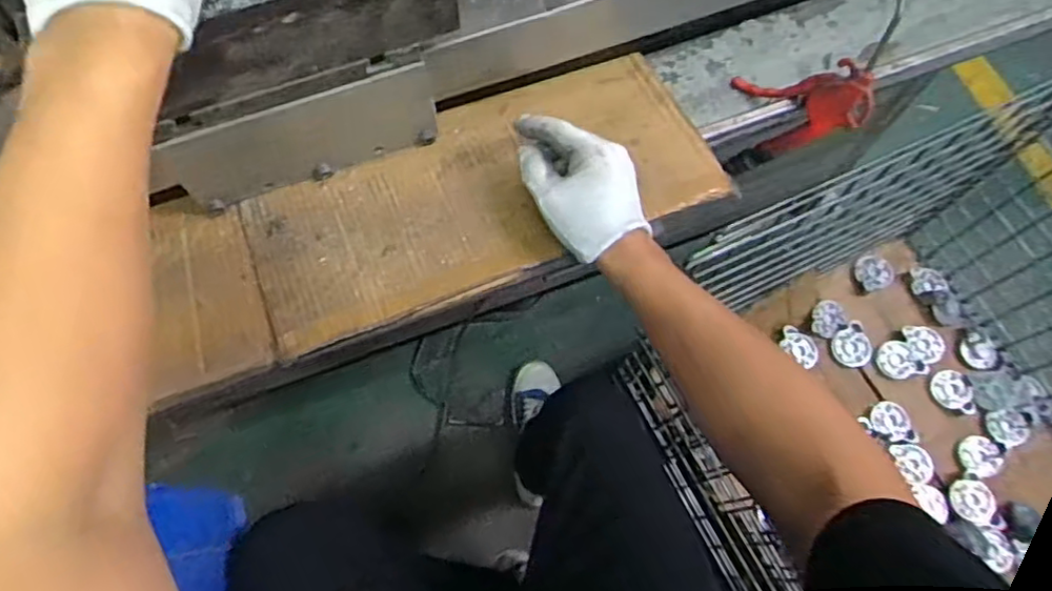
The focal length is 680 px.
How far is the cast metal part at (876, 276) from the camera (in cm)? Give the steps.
Endpoints: (852, 273), (895, 273)
True size ≈ 8.4 cm
Size in the image = 895 - 852 = 43 px
Distance = focal length × true size / size in the image = 680 × 8.4 / 43 = 132.8 cm
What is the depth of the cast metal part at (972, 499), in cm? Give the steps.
Endpoints: (949, 502), (996, 502)
True size ≈ 8.1 cm
Size in the image = 996 - 949 = 47 px
Distance = focal length × true size / size in the image = 680 × 8.1 / 47 = 117.2 cm
